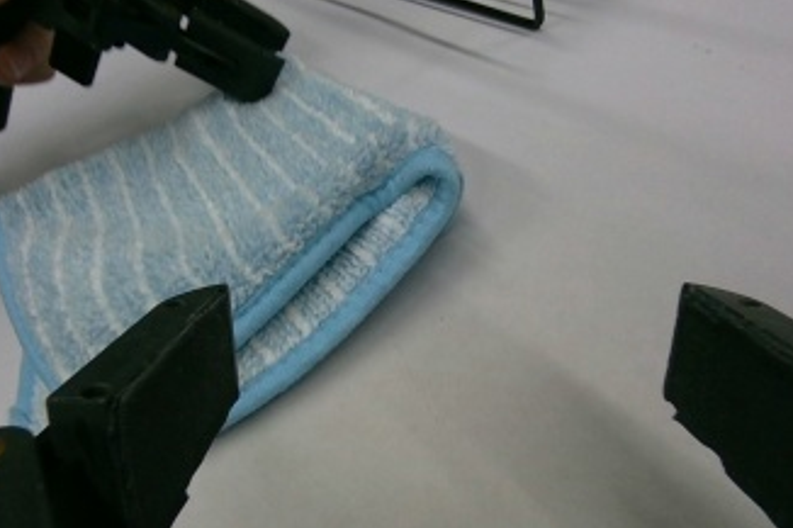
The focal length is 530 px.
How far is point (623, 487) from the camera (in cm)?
12.3
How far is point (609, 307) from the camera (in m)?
0.15
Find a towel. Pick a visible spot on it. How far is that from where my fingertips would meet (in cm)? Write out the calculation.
Where the fingertips would meet: at (444, 315), depth ≈ 11.2 cm
Towel: at (283, 195), depth ≈ 17.8 cm
Forward = object depth - fingertip depth = 17.8 - 11.2 = 6.6 cm
Right of the fingertips ≈ -4.9 cm
Down from the fingertips ≈ -3.5 cm
Straight-line distance = sqrt(forward^2 + right^2 + down^2) = sqrt(6.6^2 + (-4.9)^2 + (-3.5)^2) = 8.9 cm
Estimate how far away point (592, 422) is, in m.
0.13
